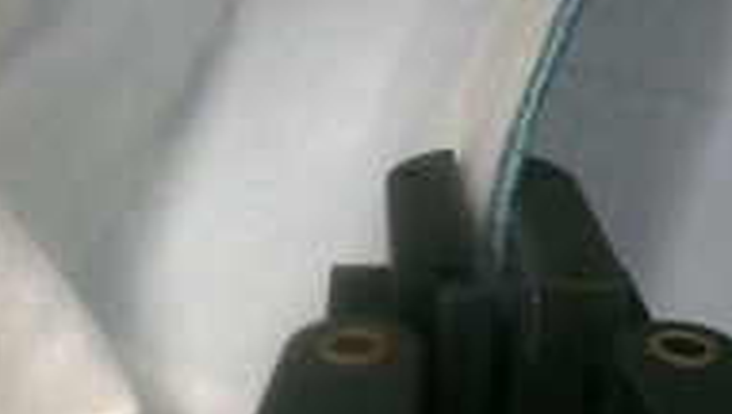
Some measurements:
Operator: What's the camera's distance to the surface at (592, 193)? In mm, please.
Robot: 155
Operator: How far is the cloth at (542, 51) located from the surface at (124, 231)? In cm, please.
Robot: 8.6
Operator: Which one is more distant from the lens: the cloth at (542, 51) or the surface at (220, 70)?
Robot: surface at (220, 70)
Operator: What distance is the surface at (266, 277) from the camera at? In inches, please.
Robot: 5.8
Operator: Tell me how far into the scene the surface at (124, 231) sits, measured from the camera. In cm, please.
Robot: 15.6
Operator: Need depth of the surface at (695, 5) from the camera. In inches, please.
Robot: 6.6
